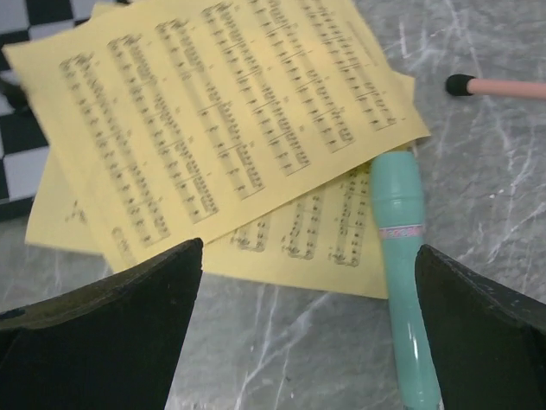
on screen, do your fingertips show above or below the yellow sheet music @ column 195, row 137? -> Below
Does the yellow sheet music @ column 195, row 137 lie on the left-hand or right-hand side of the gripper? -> Left
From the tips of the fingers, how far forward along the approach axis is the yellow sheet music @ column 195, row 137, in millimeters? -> Roughly 155 millimeters
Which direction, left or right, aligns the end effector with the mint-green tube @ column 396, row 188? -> Right
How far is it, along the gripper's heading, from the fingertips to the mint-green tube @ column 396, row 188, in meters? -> Roughly 0.117 meters
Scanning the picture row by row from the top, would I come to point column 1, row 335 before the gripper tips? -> No
